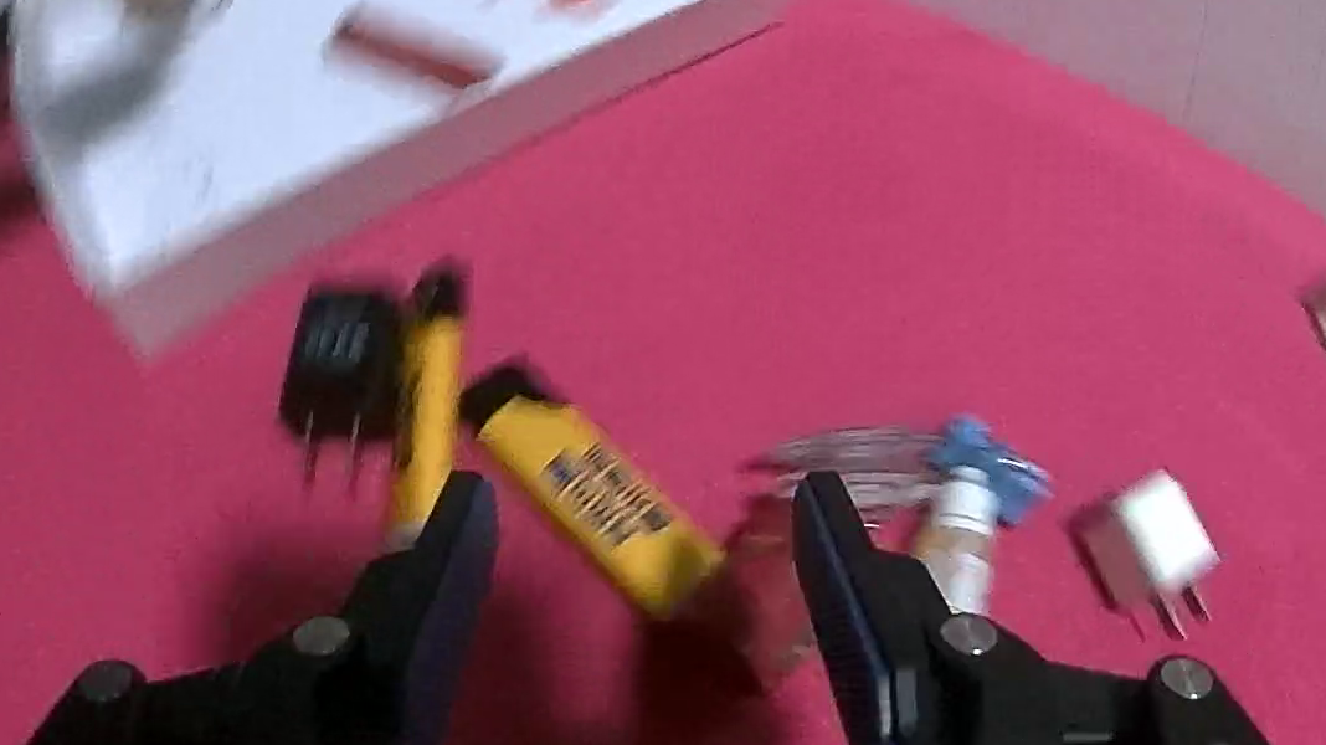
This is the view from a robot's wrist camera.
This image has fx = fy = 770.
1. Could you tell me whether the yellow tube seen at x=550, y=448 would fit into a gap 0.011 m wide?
no
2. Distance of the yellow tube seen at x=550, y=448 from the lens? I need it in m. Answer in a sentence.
I'd say 0.183 m.
